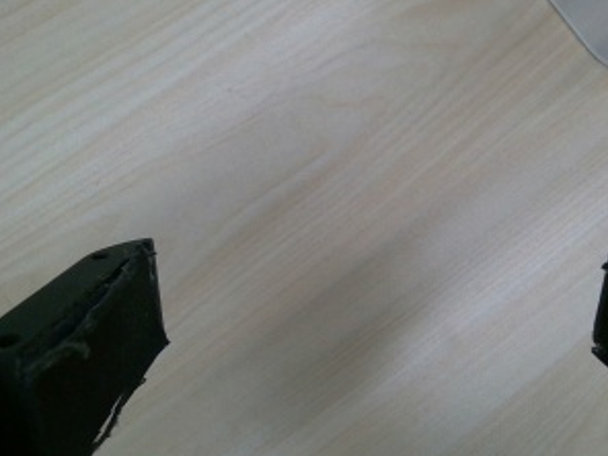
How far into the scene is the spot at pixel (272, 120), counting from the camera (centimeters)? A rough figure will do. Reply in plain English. About 19 centimeters.
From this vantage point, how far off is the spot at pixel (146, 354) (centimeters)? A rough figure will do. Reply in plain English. The camera is 9 centimeters from the spot at pixel (146, 354).
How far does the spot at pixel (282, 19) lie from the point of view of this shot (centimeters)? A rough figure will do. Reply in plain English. Its depth is about 19 centimeters.
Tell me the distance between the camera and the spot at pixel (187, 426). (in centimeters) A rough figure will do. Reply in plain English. It's roughly 18 centimeters from the lens.
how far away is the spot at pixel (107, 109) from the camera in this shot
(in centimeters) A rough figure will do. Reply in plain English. Estimated at 19 centimeters.
